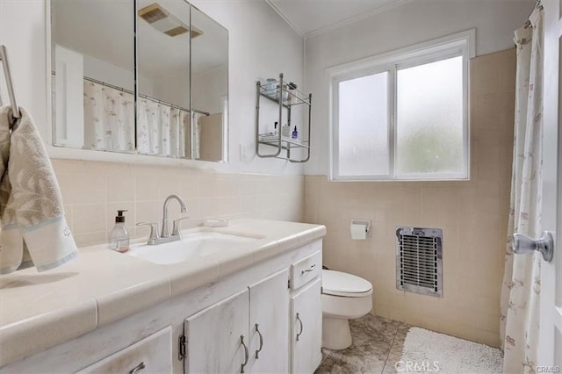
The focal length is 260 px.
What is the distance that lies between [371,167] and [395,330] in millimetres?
1307

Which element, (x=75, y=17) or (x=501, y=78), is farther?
(x=501, y=78)

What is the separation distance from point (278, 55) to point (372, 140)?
3.54ft

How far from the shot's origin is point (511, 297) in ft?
4.66

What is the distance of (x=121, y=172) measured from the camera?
112 cm

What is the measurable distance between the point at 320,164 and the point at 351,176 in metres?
0.30

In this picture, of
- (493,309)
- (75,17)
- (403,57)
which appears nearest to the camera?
(75,17)

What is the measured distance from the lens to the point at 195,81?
148 cm

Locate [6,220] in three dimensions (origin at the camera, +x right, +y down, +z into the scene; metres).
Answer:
(-0.61, 0.08, 0.58)

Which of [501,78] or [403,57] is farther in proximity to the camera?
[403,57]

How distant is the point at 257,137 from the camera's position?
191cm

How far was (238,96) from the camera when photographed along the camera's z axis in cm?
176

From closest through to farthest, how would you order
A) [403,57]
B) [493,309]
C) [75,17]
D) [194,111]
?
[75,17], [194,111], [493,309], [403,57]

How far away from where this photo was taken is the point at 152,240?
3.74 feet

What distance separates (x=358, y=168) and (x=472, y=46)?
1.16m

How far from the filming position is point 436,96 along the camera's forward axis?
2027 millimetres

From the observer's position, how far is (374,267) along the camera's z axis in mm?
2172

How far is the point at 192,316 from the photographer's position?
751mm

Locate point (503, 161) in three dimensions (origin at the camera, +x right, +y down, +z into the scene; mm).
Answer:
(1456, -164, 1701)

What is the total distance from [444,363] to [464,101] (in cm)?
177

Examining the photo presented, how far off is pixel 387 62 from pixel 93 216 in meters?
2.33

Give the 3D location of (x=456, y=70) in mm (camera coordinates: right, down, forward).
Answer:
(1318, -875, 1957)
